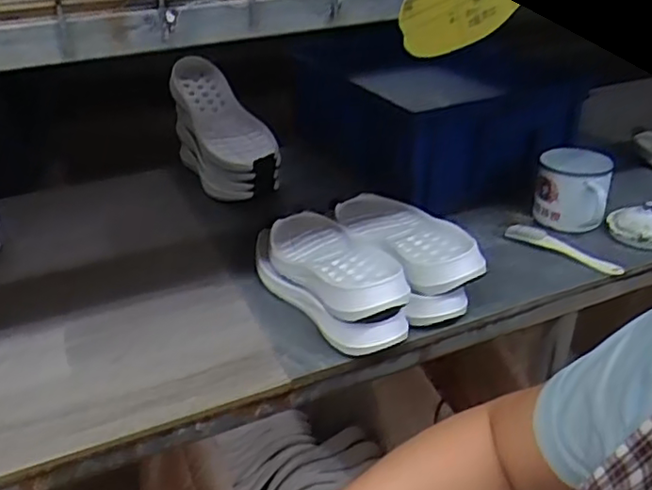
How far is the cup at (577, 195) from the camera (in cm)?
92.0
